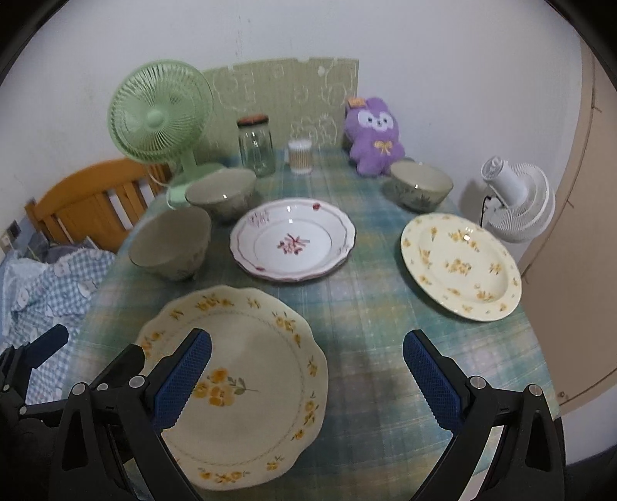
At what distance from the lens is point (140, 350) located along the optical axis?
11.8 centimetres

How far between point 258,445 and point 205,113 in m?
0.502

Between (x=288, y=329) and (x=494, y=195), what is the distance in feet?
2.370

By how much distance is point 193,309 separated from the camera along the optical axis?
252 mm

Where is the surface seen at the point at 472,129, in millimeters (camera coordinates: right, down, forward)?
(532, -431, 533)

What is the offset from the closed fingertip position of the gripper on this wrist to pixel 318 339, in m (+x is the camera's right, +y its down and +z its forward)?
(0.011, 0.046, 0.123)

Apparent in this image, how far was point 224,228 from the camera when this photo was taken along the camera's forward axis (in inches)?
15.58

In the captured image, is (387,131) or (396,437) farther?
(387,131)

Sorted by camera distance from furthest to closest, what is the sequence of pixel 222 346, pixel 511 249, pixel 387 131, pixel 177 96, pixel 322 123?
pixel 511 249, pixel 322 123, pixel 387 131, pixel 177 96, pixel 222 346

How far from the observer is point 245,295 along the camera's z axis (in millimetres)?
257

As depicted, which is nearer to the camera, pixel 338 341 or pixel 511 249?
pixel 338 341

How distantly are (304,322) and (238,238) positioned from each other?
0.168 metres

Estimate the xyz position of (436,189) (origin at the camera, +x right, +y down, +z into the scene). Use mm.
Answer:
(253, -146, 400)

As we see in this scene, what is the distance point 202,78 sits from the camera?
0.297 meters

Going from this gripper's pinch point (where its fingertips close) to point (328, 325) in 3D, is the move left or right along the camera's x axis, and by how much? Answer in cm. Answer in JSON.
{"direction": "right", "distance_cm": 2.4}

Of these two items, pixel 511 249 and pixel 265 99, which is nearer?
pixel 265 99

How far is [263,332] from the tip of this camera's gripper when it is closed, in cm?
13.1

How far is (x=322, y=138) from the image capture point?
23.22 inches

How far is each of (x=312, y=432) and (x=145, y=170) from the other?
76.2cm

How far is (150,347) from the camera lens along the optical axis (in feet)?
0.705

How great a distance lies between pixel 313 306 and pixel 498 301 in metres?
0.245

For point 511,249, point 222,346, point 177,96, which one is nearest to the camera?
point 222,346

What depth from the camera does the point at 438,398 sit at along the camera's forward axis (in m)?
0.070

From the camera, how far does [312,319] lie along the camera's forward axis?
26.9 cm

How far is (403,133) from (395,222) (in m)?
0.377

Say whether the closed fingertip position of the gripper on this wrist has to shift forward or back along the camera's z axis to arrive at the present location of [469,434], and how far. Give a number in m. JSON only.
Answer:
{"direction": "back", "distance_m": 0.087}

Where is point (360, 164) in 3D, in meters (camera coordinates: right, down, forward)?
(0.124, -0.230, 0.507)
